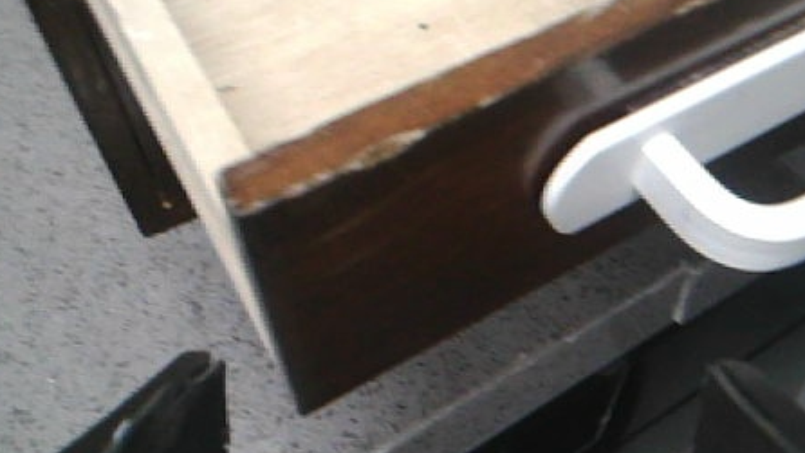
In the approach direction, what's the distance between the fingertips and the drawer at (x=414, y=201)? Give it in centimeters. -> 4.0 centimeters more.
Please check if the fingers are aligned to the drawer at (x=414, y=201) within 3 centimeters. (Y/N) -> Y
